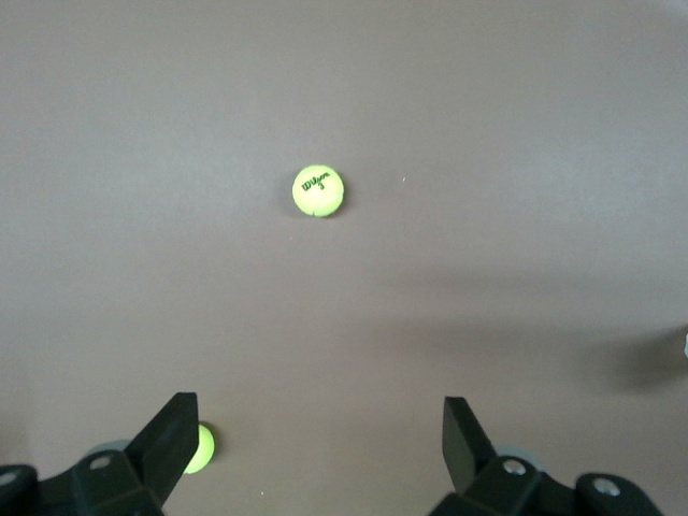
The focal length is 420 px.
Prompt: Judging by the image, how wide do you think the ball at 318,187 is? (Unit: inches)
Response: 2.6in

